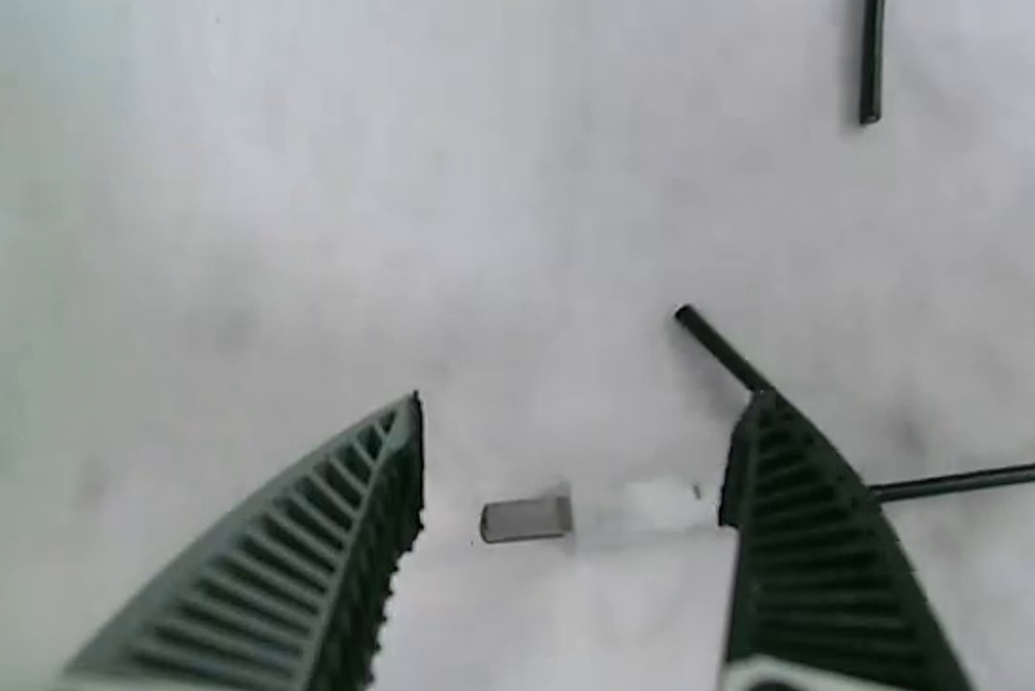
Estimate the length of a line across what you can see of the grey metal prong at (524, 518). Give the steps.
Real size ≈ 1.8 cm
Edge pixels: (478, 523), (572, 514)
Size in the image = √((572 - 478)² + (523 - 514)²) = 94 px
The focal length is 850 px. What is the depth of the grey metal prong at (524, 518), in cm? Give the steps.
Depth = focal length · real size / size in the image = 850 · 1.8 / 94 = 16.3 cm
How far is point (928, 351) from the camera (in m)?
0.161
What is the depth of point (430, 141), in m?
0.175
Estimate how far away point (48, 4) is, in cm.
18.6
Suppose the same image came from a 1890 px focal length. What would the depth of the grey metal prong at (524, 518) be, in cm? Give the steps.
Depth = focal length · real size / size in the image = 1890 · 1.8 / 94 = 36.2 cm
